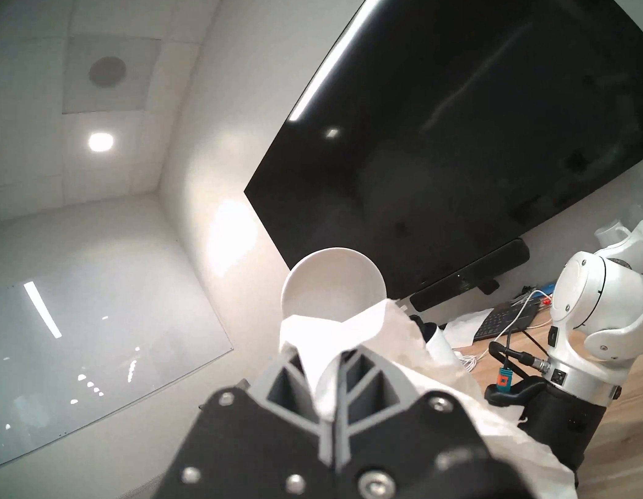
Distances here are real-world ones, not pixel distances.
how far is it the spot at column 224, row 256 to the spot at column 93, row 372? The estimated distance from the spot at column 93, row 372 to the spot at column 224, row 256 is 1.3 meters.
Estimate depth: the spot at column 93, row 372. The spot at column 93, row 372 sits 2.0 meters from the camera.
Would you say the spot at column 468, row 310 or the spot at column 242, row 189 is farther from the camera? In terms of distance to the camera, between the spot at column 468, row 310 and the spot at column 242, row 189 the larger belongs to the spot at column 242, row 189.
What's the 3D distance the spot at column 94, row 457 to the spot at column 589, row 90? A straight line from the spot at column 94, row 457 to the spot at column 589, row 90 would be 3.1 meters long.
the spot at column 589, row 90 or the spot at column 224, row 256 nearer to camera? Of the spot at column 589, row 90 and the spot at column 224, row 256, the shallower in depth is the spot at column 589, row 90.
